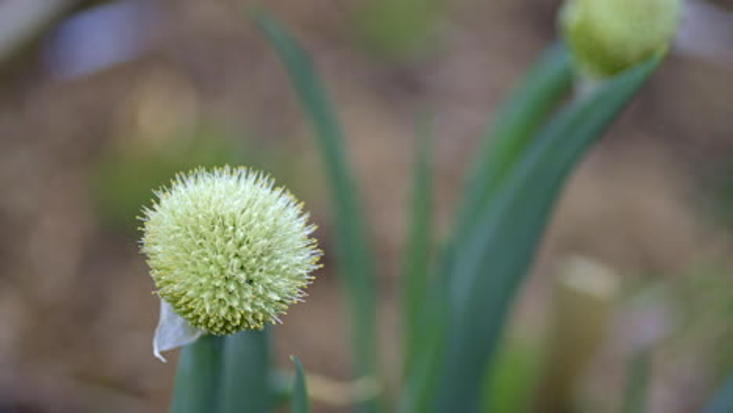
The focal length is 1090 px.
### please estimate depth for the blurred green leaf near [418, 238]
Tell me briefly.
It's about 38.0 cm away.

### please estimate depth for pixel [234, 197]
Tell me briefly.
It's about 25.5 cm away.

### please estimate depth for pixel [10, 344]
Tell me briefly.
It's about 50.3 cm away.

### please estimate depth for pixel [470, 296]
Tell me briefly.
It's about 33.7 cm away.

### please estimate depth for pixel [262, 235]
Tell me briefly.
It's about 25.2 cm away.

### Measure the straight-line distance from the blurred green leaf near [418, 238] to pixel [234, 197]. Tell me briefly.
My estimate is 13.5 cm.

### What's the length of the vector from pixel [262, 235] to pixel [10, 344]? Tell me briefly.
Somewhere around 29.4 cm.

